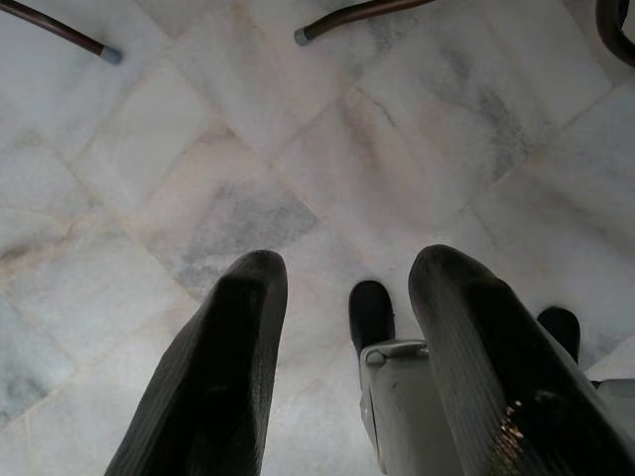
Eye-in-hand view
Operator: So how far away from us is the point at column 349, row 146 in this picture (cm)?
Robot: around 69.0 centimetres
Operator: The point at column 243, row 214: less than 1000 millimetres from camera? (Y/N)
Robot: Y
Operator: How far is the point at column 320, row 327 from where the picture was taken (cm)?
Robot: around 67.6 centimetres
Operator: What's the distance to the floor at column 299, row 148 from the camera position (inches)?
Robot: around 27.4 inches
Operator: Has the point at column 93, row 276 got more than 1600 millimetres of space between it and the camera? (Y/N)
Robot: N
